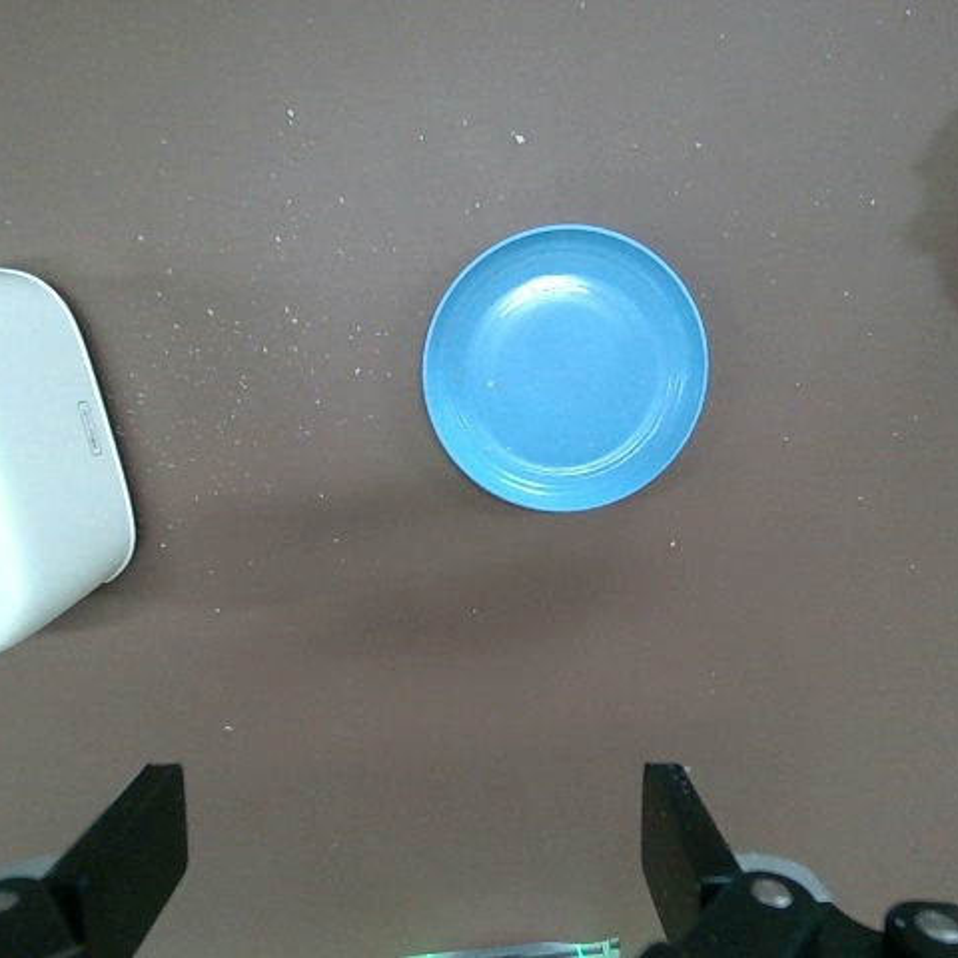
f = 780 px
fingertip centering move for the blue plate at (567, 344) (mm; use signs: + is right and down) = [82, -129]
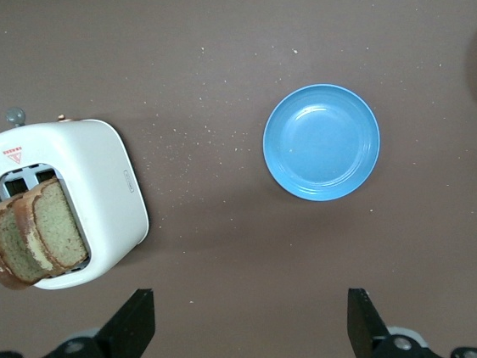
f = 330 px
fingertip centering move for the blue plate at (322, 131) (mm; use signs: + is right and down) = [94, -95]
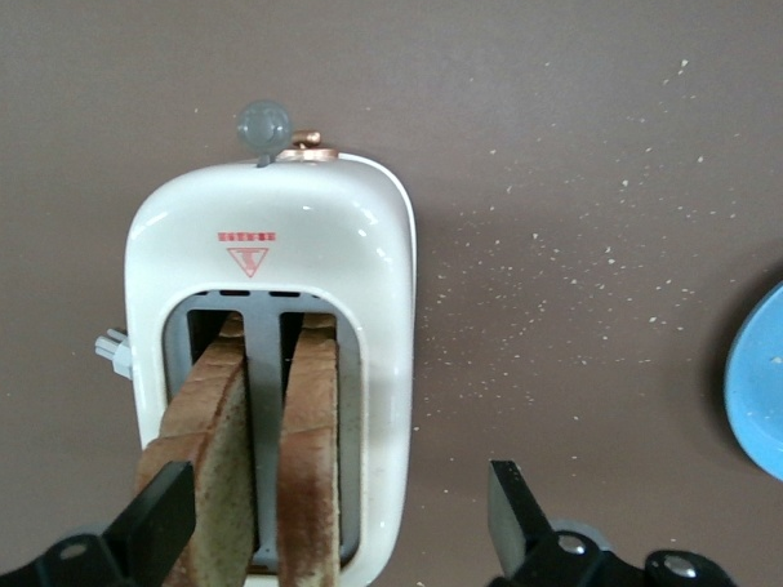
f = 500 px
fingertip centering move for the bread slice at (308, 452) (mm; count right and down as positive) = [-11, -7]
